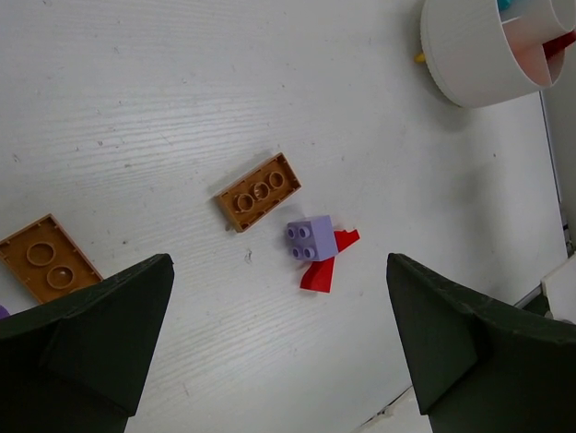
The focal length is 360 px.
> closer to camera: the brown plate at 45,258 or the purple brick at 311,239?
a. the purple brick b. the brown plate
b. the brown plate
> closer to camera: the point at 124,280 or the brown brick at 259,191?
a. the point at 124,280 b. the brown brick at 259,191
a. the point at 124,280
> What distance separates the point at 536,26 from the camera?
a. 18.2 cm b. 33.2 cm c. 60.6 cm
b. 33.2 cm
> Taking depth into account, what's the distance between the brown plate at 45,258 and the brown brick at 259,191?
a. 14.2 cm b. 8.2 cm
a. 14.2 cm
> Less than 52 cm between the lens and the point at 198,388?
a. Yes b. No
a. Yes
